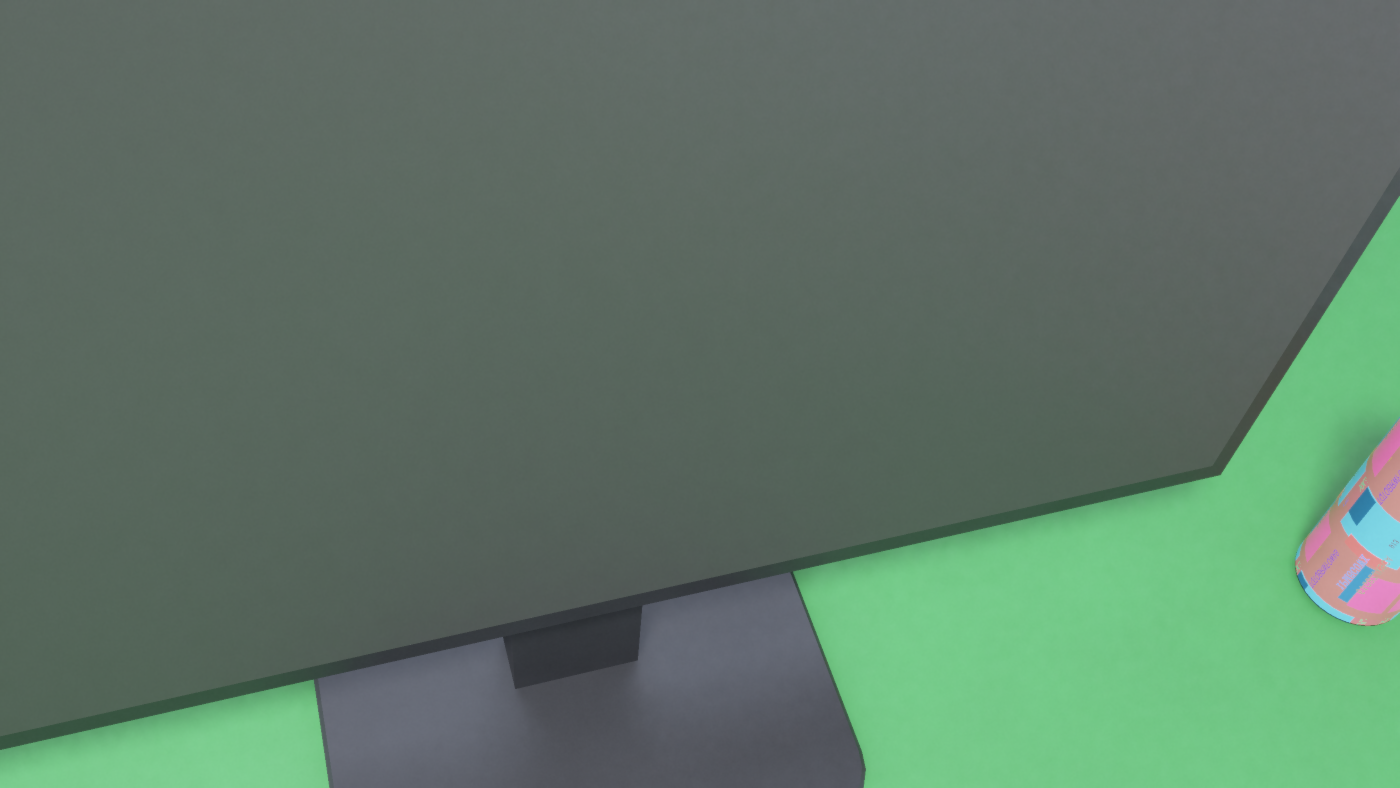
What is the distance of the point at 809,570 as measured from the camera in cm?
66.8

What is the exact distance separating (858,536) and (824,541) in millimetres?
15

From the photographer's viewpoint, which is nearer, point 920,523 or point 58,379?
point 58,379

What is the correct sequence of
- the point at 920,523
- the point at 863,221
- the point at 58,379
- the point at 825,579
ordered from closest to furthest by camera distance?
the point at 58,379 → the point at 863,221 → the point at 920,523 → the point at 825,579

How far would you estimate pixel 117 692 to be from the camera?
19.64 inches

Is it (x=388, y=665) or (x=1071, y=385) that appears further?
(x=388, y=665)

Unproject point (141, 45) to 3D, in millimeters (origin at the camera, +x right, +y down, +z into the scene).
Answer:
(-119, -75, 301)

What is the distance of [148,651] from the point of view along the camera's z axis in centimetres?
48.4

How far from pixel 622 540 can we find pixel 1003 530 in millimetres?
248

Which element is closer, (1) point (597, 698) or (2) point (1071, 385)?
(2) point (1071, 385)

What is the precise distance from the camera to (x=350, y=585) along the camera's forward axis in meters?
0.489

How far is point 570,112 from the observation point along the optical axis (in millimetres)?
350

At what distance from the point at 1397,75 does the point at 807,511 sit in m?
0.250

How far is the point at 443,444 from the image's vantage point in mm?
441

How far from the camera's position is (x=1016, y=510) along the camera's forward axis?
59.3 centimetres

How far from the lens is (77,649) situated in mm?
471

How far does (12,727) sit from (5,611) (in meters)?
0.077

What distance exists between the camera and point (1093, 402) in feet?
1.770

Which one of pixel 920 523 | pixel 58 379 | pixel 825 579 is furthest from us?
pixel 825 579

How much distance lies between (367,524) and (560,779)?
17.7cm

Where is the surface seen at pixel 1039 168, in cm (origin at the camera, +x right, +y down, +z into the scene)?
(10.1, -6.7, 42.0)

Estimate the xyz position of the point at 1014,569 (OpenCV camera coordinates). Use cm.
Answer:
(15.1, 8.4, 67.7)

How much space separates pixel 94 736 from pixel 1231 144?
1.641 feet
